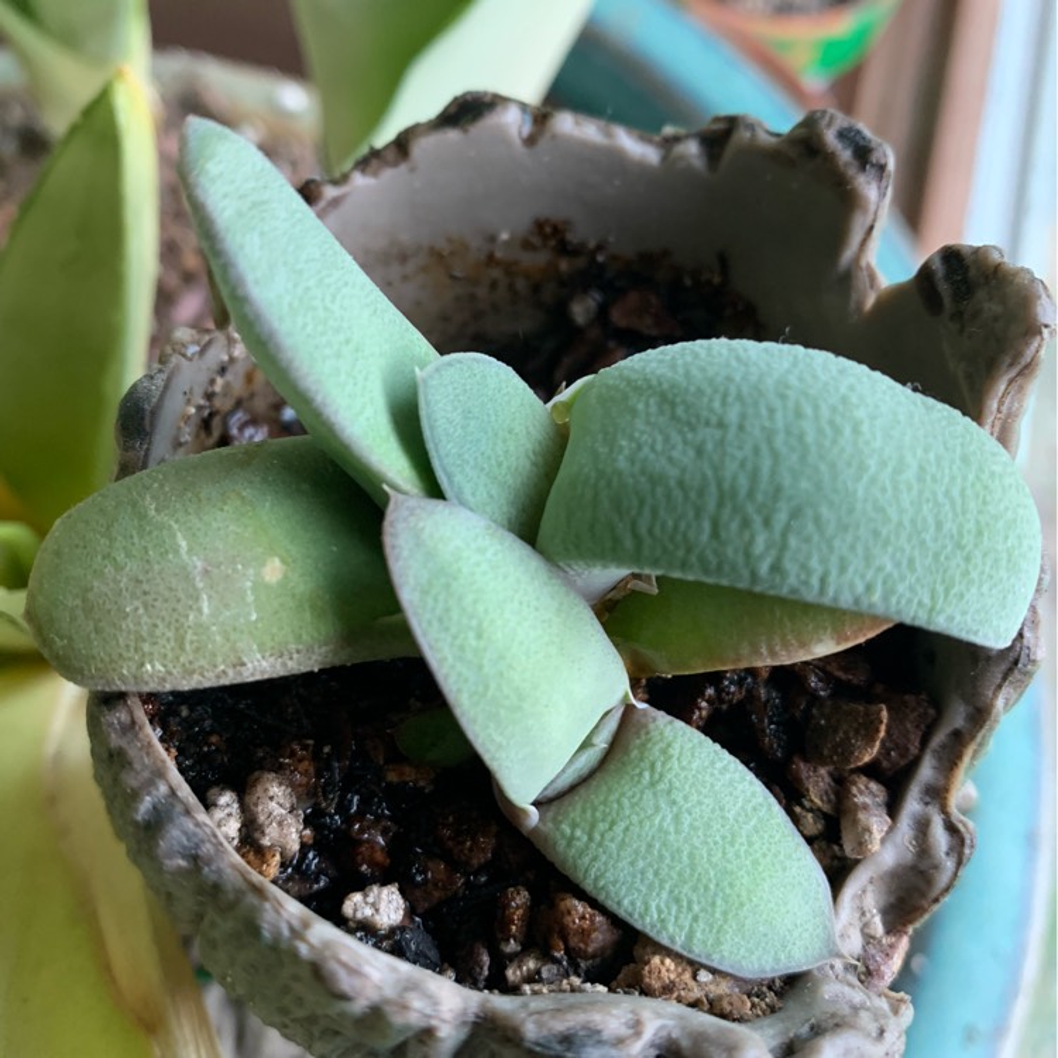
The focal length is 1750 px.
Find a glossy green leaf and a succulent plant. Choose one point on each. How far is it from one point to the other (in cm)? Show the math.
Glossy green leaf: pixel (796, 488), depth ≈ 13.0 cm
Succulent plant: pixel (542, 557), depth ≈ 14.3 cm
Offset in the image plane ≈ 2.0 cm
Depth offset = 14.3 − 13.0 = 1.3 cm
Straight-line distance = √(offset in the image plane² + depth offset²) = √(2.0² + 1.3²) = 2.4 cm
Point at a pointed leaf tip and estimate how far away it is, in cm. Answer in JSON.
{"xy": [309, 313], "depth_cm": 13.8}
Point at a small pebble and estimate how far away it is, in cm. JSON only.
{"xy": [272, 814], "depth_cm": 15.5}
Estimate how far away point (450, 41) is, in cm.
20.7
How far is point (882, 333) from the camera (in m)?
0.18
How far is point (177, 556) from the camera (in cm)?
14.0
